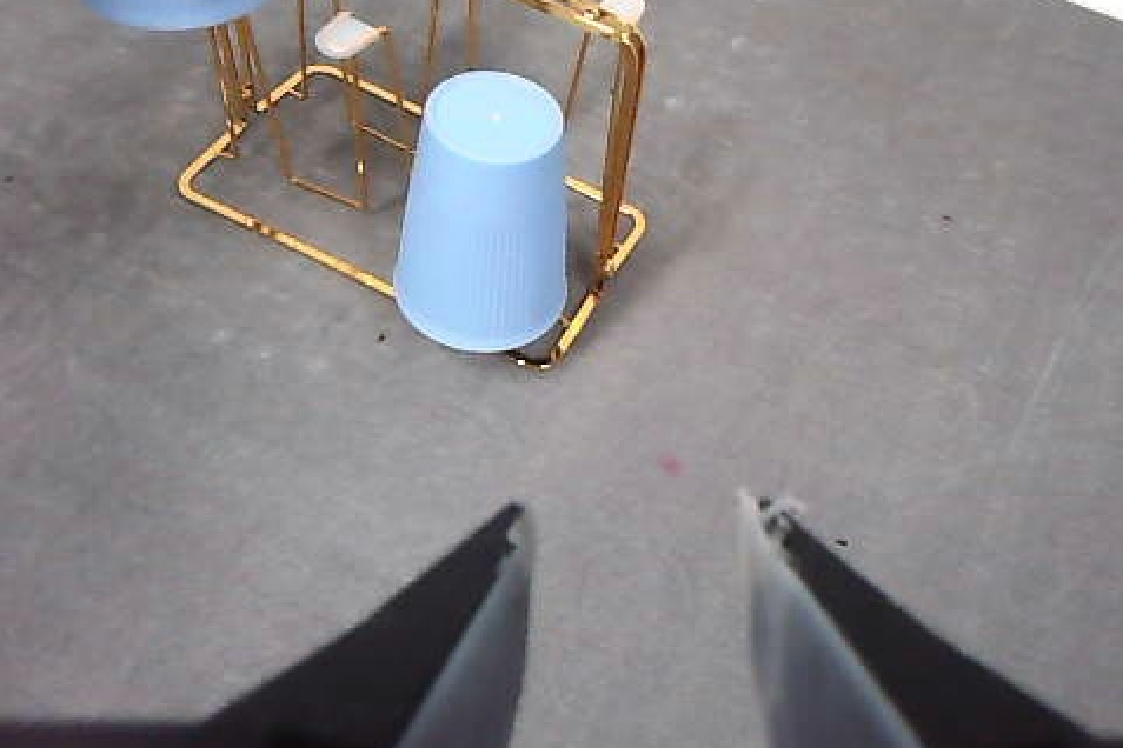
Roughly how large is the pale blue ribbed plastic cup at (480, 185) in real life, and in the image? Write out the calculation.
Real size ~ 12.7 cm
Edge pixels: (480, 71), (480, 351)
Size in pixels = 351 - 71 = 280 px
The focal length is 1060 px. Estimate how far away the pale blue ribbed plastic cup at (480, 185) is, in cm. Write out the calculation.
Distance from the camera = focal length * real size / size in pixels = 1060 * 12.7 / 280 = 48.1 cm
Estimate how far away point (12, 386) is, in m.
0.47
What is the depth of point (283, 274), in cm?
53.9
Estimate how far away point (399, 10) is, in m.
0.67
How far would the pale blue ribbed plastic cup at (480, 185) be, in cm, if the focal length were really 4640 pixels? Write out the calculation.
Distance from the camera = focal length * real size / size in pixels = 4640 * 12.7 / 280 = 210.5 cm
